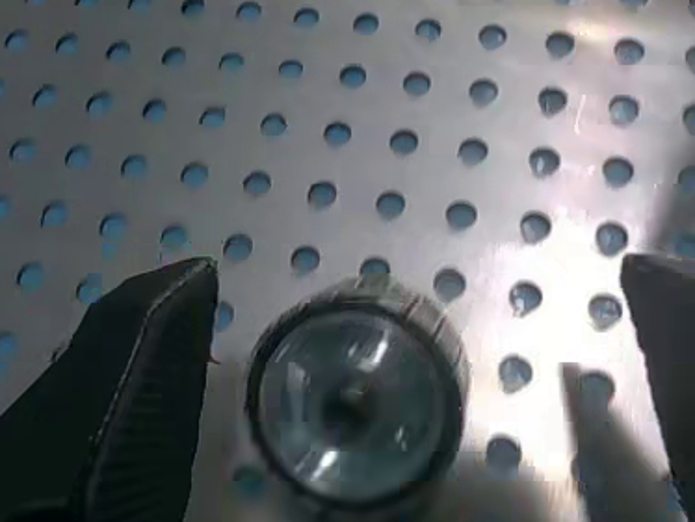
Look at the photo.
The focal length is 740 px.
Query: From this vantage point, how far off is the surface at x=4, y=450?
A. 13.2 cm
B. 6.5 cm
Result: B
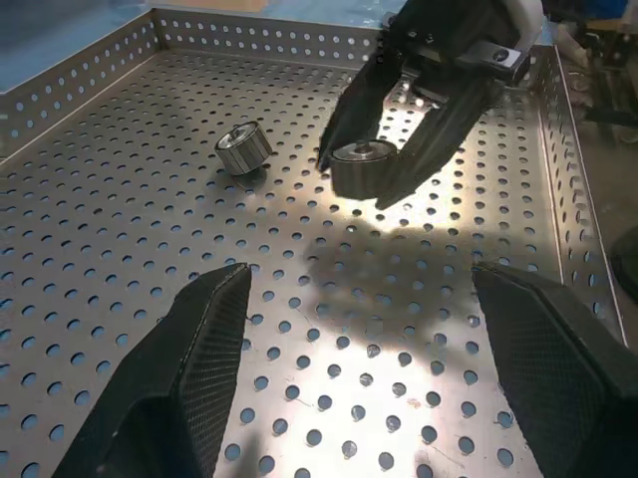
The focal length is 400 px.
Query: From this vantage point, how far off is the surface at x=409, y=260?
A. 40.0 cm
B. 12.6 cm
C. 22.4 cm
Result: C
